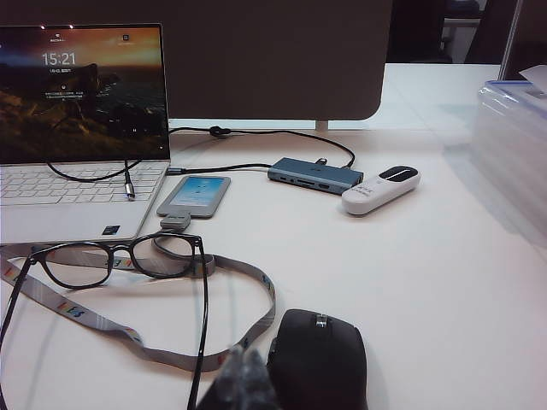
What is the two-direction offset between the gripper axis and the black mouse at <318, 363>? A rough figure will do. Answer in a sentence.
Before approaching the black mouse at <318, 363>, the arm must first move 3 cm to the right and 11 cm down.
How far ahead of the fingertips, along the approach axis, is the black mouse at <318, 363>? A rough figure will do. Answer in a sentence.
Measured along the approach axis, the fingertips are short of the black mouse at <318, 363> by 8 cm.
Is the charger plug at <129, 188> to the gripper's left or to its right? Answer in a sentence.
Measured against the claw, the charger plug at <129, 188> lies left.
